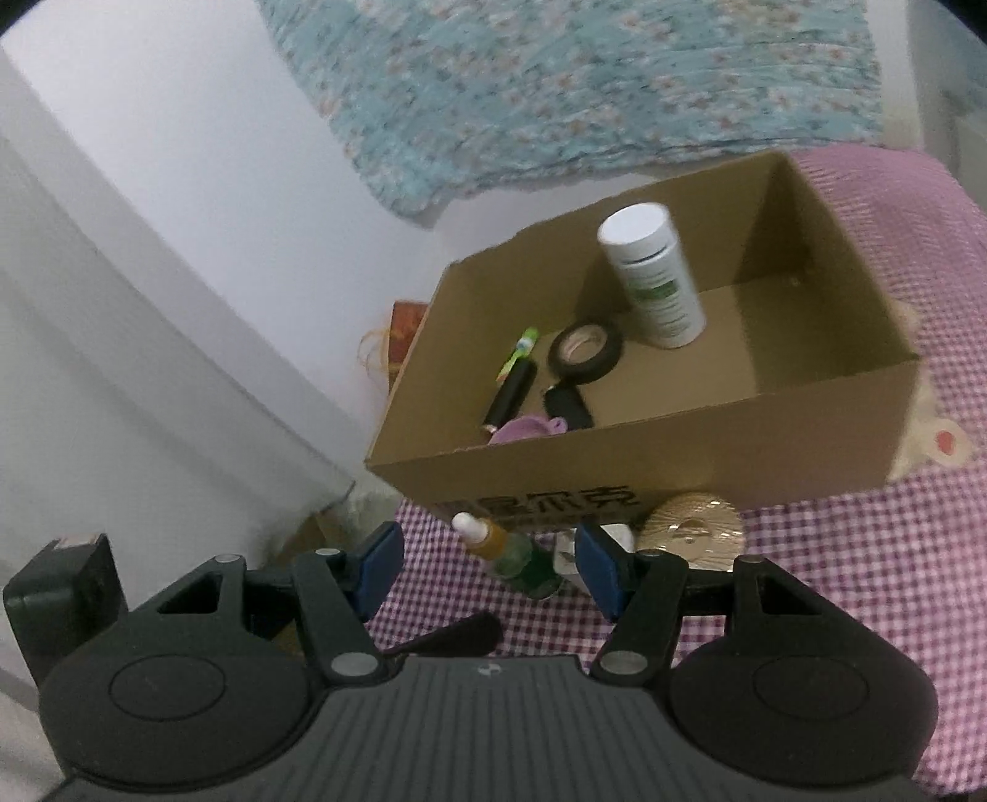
Question: Pulled directly away from the camera, would the gold round lid lead the way ahead of the black tape roll?
Answer: No.

Question: Would shifting the gold round lid to the left, in the camera's view, reduce its clearance from the dropper bottle at (506,549)?
Answer: Yes.

Question: In top-left-origin pixel coordinates, is the y of the gold round lid minus the y of the black tape roll negative or positive?
Answer: Positive.

Question: Is `depth(the black tape roll) - depth(the dropper bottle at (506,549))` negative or positive?
Answer: Positive.

Question: Would the black tape roll have a bigger row number than the dropper bottle at (506,549) in an image array where row 0 is the top?
Answer: No.

